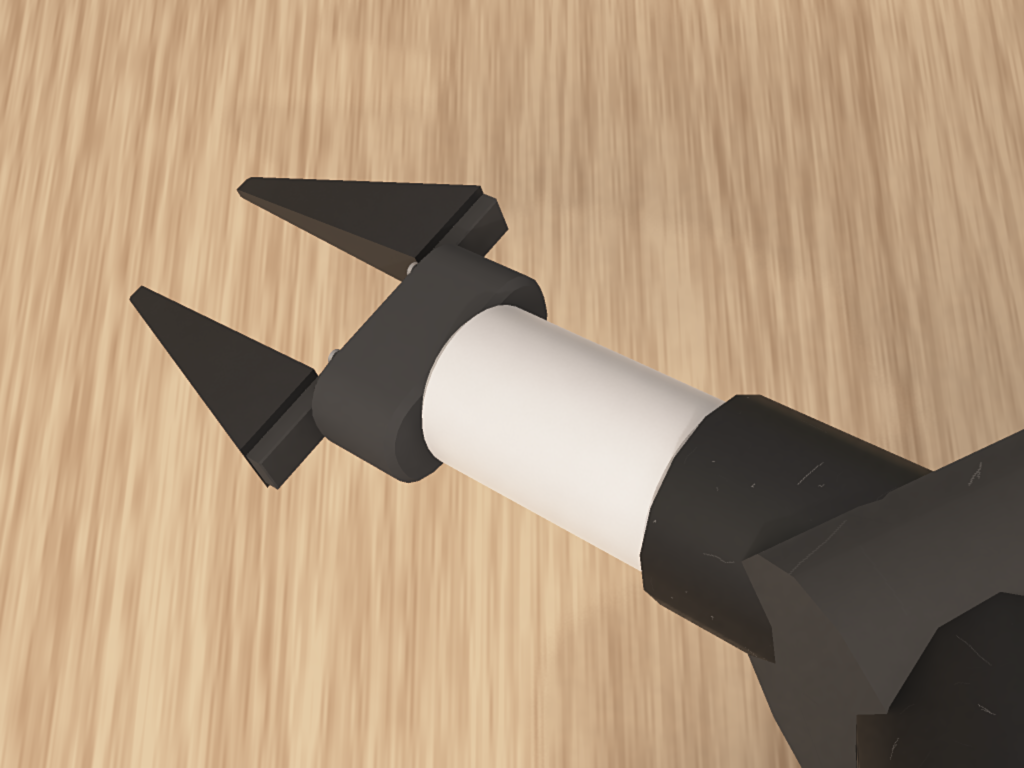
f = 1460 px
- Find the depth of point <780, 754>.
- 51.8cm
- Which of point <813, 480> and point <430, 439> is the camera farther from?
- point <430, 439>
- How far apart are point <430, 439> and point <780, 754> in real space, point to point?
- 21.6cm
